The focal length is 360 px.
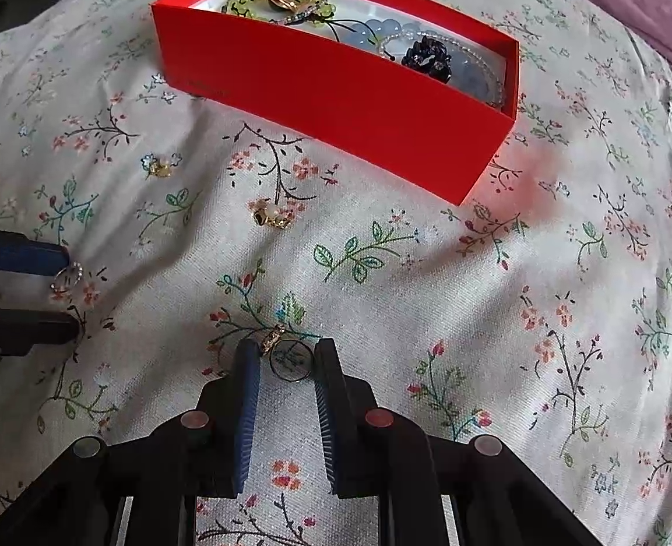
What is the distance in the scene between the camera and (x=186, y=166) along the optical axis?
0.15 m

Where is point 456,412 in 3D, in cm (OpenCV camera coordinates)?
(4.5, 5.1, 12.1)

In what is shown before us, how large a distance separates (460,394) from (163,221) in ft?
0.46

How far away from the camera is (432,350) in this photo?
13.3 cm

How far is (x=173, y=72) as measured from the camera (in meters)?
0.16

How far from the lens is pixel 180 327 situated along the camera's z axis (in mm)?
123

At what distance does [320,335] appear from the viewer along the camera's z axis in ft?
0.43

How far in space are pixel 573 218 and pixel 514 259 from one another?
0.05 m

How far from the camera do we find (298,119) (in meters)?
0.16

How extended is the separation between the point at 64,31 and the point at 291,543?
45.1 centimetres

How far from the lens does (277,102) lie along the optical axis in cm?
15.7

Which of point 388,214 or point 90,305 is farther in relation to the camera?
point 388,214

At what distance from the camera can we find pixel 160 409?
0.353 feet

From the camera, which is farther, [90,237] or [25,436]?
[90,237]

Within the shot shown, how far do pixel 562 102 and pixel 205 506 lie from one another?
0.32 m

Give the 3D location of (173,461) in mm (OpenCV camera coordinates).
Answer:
(-32, 40, 61)

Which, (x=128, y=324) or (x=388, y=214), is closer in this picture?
(x=128, y=324)

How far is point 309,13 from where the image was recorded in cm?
15.1

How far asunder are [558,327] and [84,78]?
313 millimetres

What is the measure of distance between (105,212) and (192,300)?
0.07 meters

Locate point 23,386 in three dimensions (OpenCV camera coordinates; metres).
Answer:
(-0.125, 0.049, 0.099)
